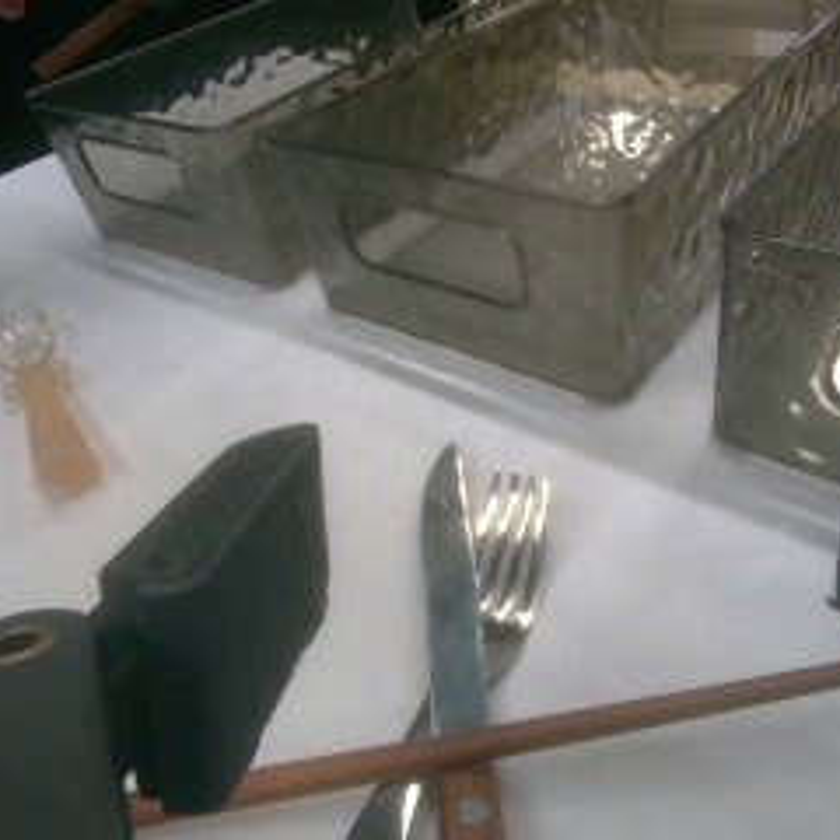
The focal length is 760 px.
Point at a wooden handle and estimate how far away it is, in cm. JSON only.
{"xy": [470, 806], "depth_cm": 16.1}
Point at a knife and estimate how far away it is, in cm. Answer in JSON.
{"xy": [456, 691], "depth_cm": 18.5}
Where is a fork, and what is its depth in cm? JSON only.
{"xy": [512, 516], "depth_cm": 23.0}
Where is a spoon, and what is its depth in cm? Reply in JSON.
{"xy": [15, 334], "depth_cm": 34.6}
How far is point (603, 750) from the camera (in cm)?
17.9
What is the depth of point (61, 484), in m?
0.264
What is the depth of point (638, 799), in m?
0.170
